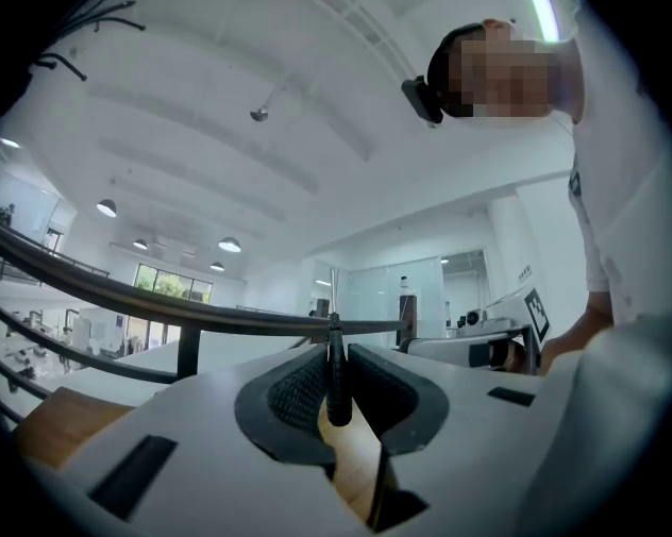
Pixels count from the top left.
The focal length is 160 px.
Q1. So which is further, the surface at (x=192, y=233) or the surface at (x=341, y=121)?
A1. The surface at (x=192, y=233) is farther.

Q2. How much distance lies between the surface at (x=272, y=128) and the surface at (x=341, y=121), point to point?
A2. About 1.34 m.

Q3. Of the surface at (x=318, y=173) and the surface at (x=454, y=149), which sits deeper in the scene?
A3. The surface at (x=318, y=173) is deeper.

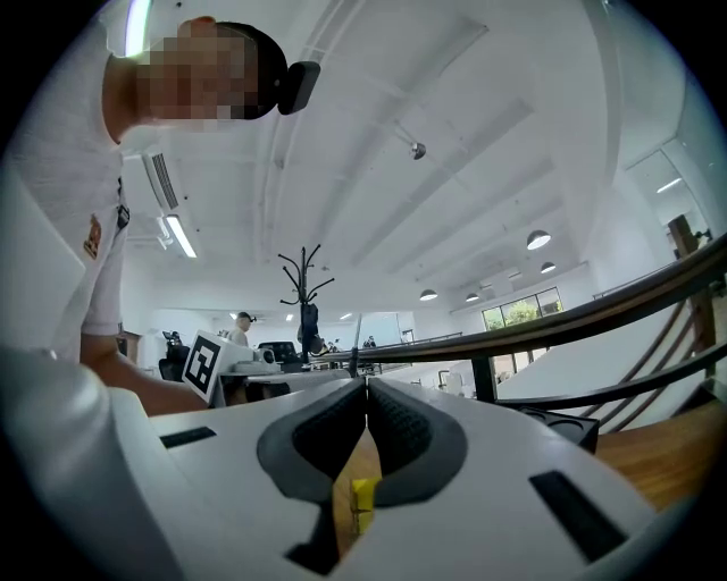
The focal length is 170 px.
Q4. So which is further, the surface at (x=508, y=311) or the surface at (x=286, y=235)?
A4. The surface at (x=508, y=311) is farther.

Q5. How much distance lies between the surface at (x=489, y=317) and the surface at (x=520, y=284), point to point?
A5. About 2.09 m.

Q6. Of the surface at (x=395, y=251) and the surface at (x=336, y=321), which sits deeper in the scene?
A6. The surface at (x=336, y=321) is deeper.

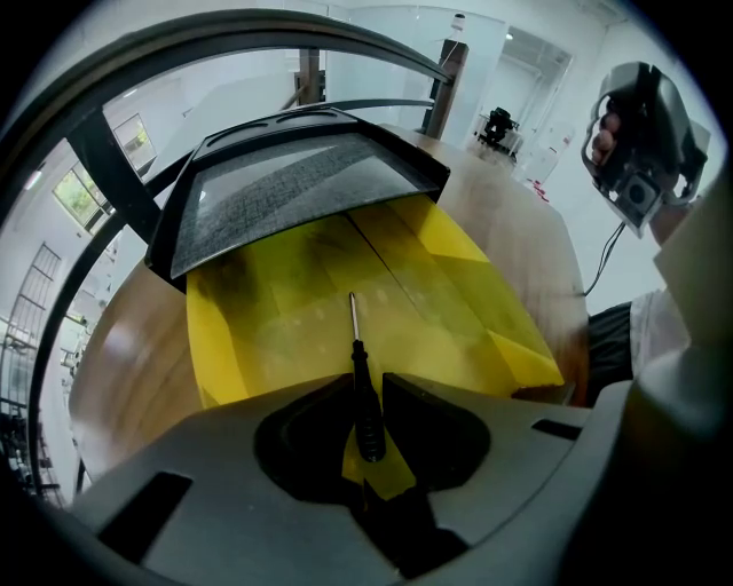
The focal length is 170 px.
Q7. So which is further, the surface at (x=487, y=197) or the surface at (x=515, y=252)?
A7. The surface at (x=487, y=197) is farther.

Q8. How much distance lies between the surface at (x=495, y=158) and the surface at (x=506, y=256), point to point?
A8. About 4.72 m.

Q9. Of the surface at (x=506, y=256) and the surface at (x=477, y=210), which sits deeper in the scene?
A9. The surface at (x=477, y=210) is deeper.

